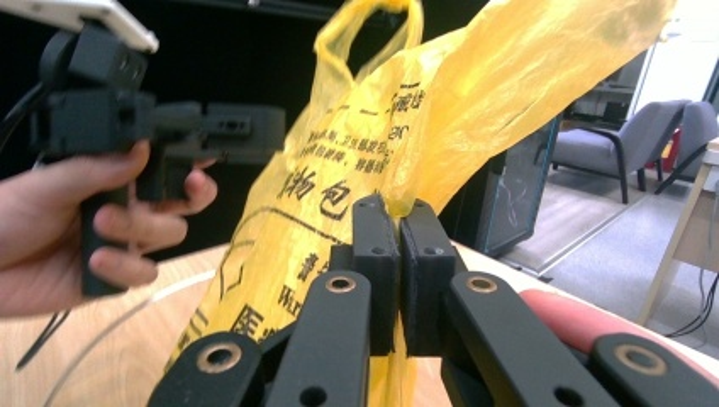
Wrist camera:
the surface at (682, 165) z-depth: 119.5 inches
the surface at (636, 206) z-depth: 107.9 inches
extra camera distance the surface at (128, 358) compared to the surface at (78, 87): 6.1 inches
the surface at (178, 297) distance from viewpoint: 17.2 inches
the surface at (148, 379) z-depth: 12.9 inches
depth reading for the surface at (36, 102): 7.0 inches
